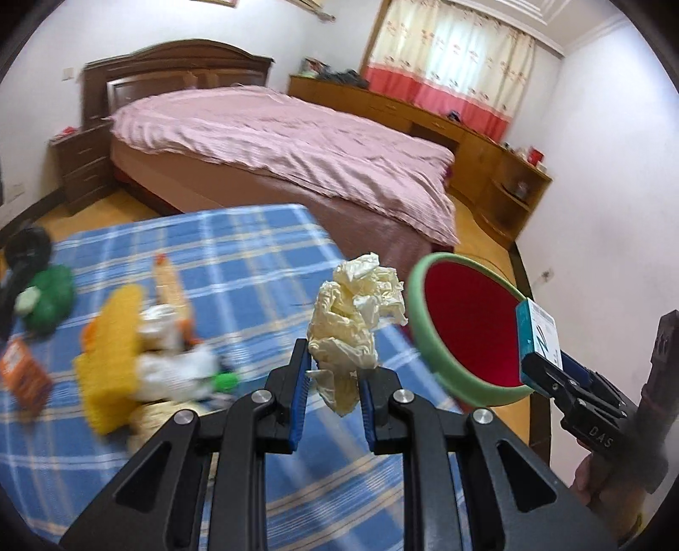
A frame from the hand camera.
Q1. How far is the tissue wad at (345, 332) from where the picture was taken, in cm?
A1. Maybe 10 centimeters.

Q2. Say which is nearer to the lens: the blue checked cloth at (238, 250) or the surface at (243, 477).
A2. It's the surface at (243, 477).

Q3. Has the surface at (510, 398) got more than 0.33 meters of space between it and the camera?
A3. No

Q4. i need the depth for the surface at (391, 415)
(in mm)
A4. 73 millimeters from the camera.

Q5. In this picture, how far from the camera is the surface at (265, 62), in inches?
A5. Somewhere near 81 inches.

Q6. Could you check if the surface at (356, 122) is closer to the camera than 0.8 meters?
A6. No

